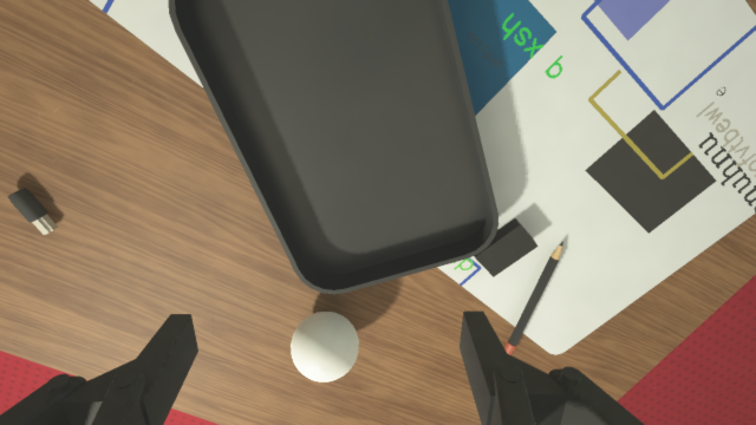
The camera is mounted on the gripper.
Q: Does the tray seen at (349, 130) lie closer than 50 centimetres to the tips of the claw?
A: Yes.
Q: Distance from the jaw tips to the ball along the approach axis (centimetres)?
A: Approx. 21.7 centimetres.
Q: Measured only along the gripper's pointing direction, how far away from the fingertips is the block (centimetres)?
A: Approx. 25.4 centimetres.
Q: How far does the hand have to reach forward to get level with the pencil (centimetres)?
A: Approx. 26.1 centimetres.
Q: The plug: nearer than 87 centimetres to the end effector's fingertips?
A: Yes.
